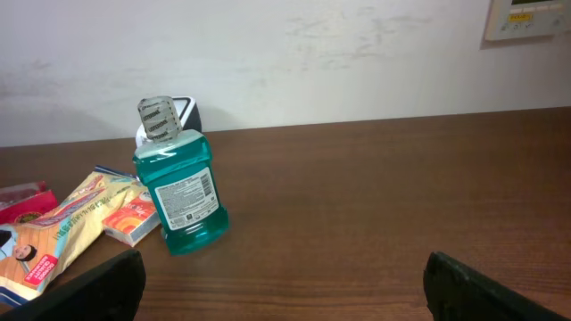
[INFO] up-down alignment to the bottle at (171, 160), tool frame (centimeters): down by 4.5
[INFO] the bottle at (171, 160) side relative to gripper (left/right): left
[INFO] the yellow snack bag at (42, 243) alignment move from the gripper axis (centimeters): left by 25.9, down by 13.8
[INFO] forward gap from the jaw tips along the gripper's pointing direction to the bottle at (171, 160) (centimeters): 18.1
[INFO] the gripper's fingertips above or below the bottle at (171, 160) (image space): below
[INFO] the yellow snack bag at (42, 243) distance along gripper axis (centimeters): 16.8
